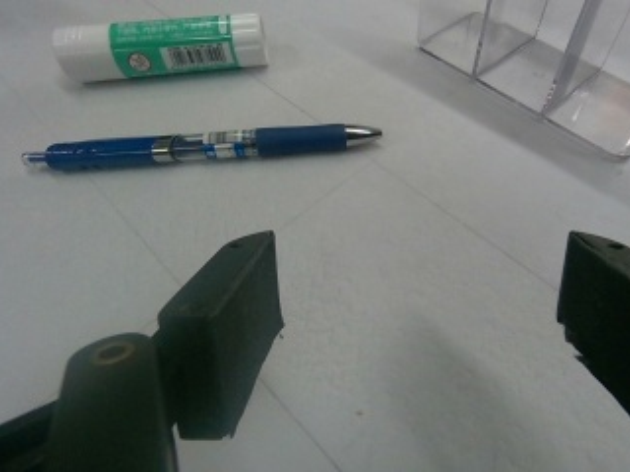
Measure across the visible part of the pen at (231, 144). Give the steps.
Real size ≈ 15.6 cm
Edges: (22, 159), (380, 135)
Size in pixels = √((380 − 22)² + (159 − 135)²) = 359 px
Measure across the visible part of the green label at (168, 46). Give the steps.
Real size ≈ 5.9 cm
Edges: (110, 51), (232, 42)
Size in pixels = √((232 − 110)² + (51 − 42)²) = 122 px
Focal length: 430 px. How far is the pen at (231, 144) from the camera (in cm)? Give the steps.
Depth = focal length × real size ÷ size in pixels = 430 × 15.6 ÷ 359 = 18.7 cm
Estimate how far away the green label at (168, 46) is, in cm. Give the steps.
Depth = focal length × real size ÷ size in pixels = 430 × 5.9 ÷ 122 = 20.8 cm
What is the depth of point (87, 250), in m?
0.165
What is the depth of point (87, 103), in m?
0.216
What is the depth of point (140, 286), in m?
0.157
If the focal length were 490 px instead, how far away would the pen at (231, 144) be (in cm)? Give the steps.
Depth = focal length × real size ÷ size in pixels = 490 × 15.6 ÷ 359 = 21.3 cm
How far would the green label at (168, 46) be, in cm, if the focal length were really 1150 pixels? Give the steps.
Depth = focal length × real size ÷ size in pixels = 1150 × 5.9 ÷ 122 = 55.6 cm
